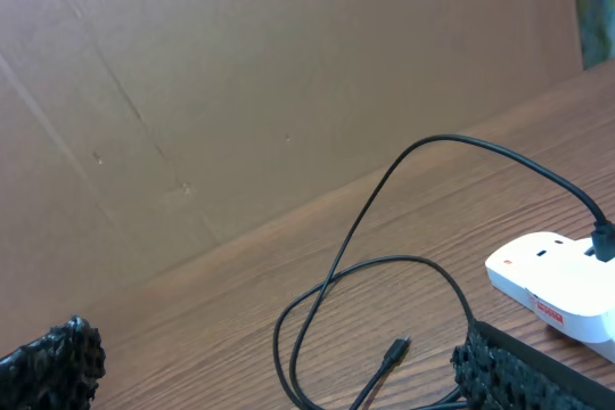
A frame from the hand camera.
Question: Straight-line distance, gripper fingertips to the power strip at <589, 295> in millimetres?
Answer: 222 millimetres

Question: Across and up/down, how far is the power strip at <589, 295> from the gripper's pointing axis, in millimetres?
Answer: right by 181 millimetres, down by 70 millimetres

